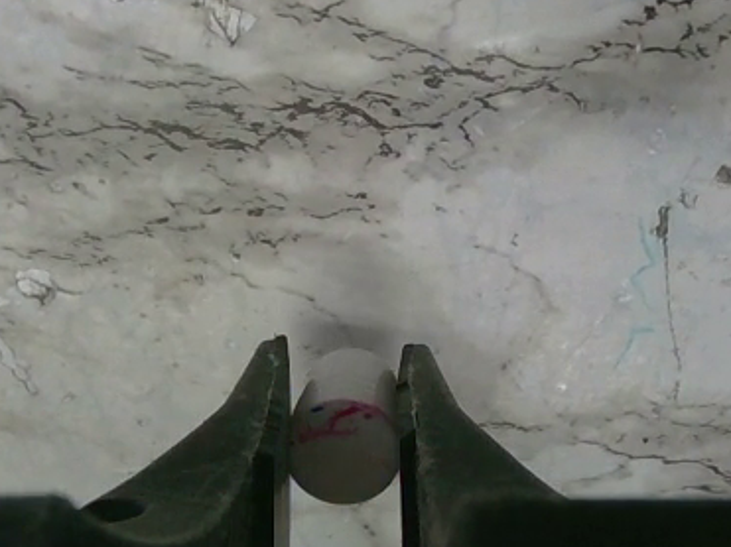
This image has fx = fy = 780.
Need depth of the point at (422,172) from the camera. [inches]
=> 6.3
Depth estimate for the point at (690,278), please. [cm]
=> 16.4
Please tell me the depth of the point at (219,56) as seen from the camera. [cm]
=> 15.4
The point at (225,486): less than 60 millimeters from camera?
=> No
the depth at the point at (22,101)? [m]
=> 0.156
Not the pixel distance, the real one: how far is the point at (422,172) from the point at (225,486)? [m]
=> 0.091
